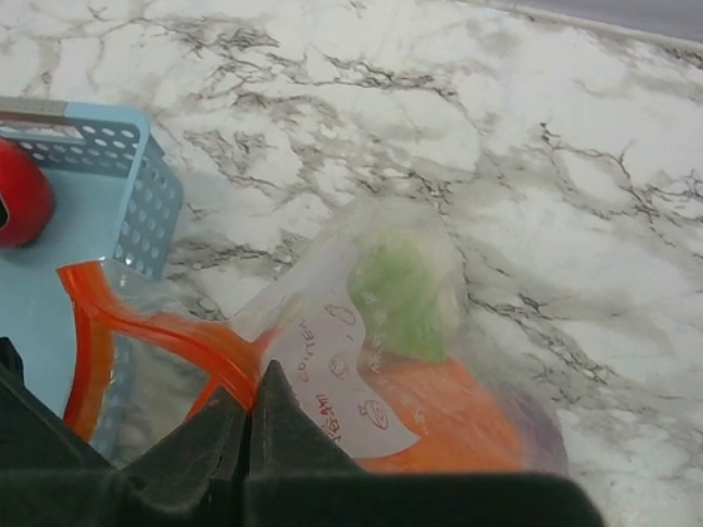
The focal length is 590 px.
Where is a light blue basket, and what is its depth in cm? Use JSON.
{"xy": [100, 157], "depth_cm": 42.5}
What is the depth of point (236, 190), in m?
0.431
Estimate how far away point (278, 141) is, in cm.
43.4
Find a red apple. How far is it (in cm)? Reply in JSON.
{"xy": [24, 187], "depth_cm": 41.5}
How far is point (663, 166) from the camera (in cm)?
36.8
